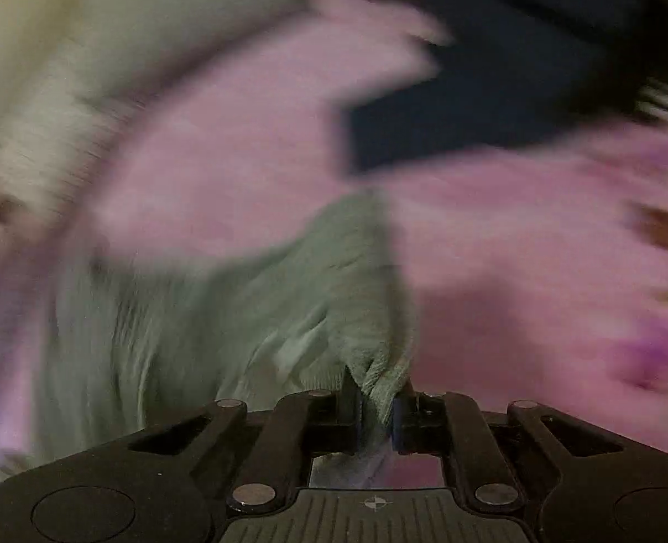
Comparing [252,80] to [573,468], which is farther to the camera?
[252,80]

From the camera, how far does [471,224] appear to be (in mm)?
340

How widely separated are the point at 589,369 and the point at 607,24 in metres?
0.259

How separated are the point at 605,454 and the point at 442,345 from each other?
0.833 ft

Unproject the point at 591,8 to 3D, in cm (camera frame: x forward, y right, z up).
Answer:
(21.5, 18.4, 19.6)

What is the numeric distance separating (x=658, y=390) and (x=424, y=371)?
182mm

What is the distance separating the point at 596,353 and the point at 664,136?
0.730 feet

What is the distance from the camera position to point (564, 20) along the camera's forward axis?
24.3 cm

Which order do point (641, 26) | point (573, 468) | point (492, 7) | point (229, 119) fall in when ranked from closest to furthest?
point (573, 468) < point (641, 26) < point (492, 7) < point (229, 119)

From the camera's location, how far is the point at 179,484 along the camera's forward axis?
0.187 ft

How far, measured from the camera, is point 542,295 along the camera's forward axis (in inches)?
11.36

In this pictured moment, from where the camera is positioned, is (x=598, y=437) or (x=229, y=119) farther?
(x=229, y=119)

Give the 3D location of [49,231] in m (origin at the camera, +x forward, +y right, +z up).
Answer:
(0.563, -0.469, 0.065)

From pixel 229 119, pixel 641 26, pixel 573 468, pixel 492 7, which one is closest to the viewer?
pixel 573 468

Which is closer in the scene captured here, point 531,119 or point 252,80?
point 531,119

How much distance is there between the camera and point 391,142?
0.408 metres

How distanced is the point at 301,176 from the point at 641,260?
0.348 metres

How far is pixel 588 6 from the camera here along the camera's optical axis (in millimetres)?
217

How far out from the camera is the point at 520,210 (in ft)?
1.066

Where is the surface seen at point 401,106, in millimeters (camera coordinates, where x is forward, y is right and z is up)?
(421, 70, 178)

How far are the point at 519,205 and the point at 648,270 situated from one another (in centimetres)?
12.5

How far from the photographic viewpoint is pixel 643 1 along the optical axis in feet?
0.617

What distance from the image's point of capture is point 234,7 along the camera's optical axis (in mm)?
565
